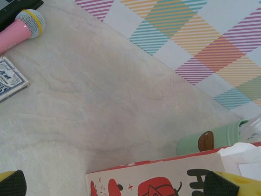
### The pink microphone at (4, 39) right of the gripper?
Nope.

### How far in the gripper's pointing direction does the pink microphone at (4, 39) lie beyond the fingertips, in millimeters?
The pink microphone at (4, 39) is 282 mm ahead.

